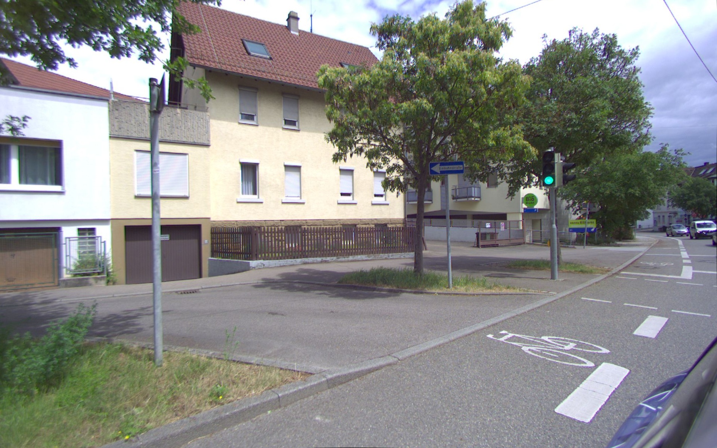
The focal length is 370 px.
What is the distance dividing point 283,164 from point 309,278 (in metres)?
7.41

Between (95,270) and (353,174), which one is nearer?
(95,270)

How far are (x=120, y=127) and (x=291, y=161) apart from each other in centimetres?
646

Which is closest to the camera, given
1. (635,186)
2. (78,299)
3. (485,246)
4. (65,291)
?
(78,299)

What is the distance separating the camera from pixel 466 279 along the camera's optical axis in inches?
345

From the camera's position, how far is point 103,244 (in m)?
12.5

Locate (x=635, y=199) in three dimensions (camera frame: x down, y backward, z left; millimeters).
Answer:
(-1500, -28535, -21651)

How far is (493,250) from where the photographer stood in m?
20.4

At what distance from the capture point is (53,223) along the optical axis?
1183cm

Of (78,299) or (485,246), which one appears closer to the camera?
(78,299)

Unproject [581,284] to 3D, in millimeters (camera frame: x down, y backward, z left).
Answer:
(1444, -8610, -5294)

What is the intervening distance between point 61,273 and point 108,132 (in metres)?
4.92

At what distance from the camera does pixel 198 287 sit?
992cm

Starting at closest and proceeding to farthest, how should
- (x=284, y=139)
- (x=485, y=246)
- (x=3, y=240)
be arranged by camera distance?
(x=3, y=240) < (x=284, y=139) < (x=485, y=246)

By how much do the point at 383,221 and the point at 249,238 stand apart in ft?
26.5

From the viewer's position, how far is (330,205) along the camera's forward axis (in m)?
17.5

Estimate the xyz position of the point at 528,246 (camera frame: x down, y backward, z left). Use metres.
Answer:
(1.62, -23.29, -10.96)

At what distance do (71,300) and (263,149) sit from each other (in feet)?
30.1

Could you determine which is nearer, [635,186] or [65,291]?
[65,291]

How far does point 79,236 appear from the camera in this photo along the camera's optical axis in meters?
12.2

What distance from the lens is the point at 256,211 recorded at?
1569 centimetres

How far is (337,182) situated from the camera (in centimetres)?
1771

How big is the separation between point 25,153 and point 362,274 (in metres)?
11.5
